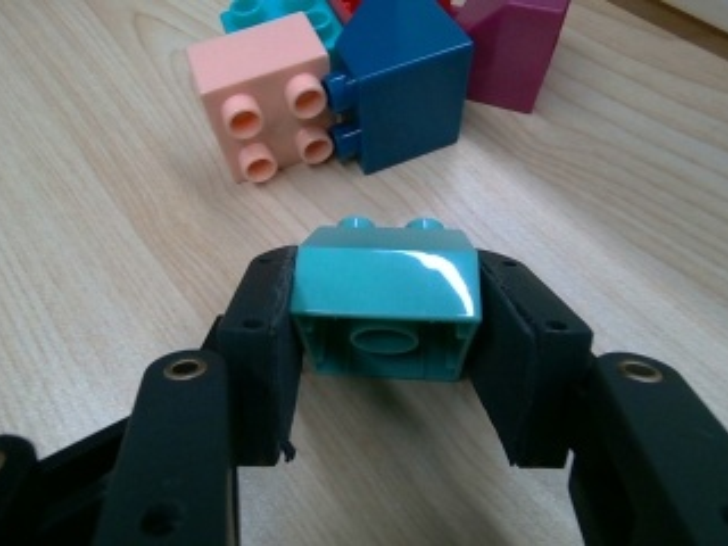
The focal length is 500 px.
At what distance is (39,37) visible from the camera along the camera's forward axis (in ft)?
0.585

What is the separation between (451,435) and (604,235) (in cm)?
6.3

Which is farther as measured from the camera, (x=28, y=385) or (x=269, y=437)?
(x=28, y=385)

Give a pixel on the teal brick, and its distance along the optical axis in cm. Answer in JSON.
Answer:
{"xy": [385, 283], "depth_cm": 8.2}

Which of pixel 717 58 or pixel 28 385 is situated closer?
pixel 28 385

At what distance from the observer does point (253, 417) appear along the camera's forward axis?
73 millimetres

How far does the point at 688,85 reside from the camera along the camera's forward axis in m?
0.147

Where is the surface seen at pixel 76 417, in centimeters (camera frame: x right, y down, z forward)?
(-6.4, 3.2, 10.6)

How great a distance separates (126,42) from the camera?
174mm

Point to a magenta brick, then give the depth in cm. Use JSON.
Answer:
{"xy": [515, 53], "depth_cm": 13.0}

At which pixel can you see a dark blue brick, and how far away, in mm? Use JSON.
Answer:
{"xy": [408, 87], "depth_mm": 116}

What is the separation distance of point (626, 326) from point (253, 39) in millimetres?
109

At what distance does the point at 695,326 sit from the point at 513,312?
0.197 ft

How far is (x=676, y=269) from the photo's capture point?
0.386 feet

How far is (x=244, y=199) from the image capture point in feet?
0.441

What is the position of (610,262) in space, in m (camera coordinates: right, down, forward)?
(0.058, -0.002, 0.119)

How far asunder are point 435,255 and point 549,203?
0.060 metres

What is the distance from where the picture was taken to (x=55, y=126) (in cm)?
15.4

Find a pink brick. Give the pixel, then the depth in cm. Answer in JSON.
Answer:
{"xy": [255, 96], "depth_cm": 11.6}

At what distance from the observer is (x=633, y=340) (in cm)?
11.0

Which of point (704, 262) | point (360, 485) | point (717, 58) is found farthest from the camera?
point (717, 58)
